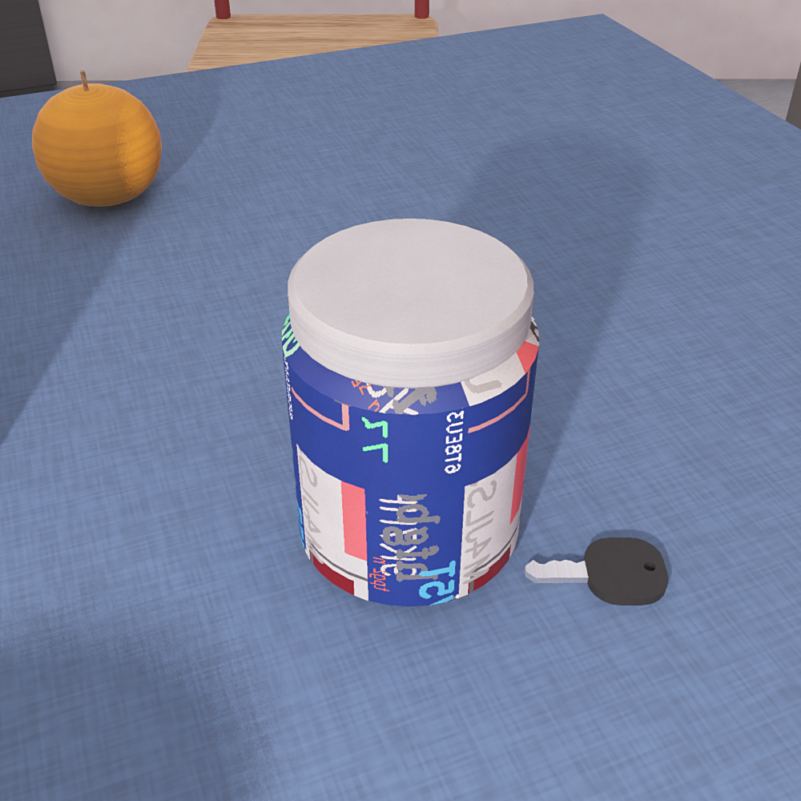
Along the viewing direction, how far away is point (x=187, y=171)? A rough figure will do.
I'd estimate 58 cm.
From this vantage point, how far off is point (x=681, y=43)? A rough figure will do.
Estimated at 277 cm.
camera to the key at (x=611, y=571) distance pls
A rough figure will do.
Close to 33 cm.
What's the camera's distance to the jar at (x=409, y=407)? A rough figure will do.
27 cm from the camera.
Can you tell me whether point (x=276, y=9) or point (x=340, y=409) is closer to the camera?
That would be point (x=340, y=409).
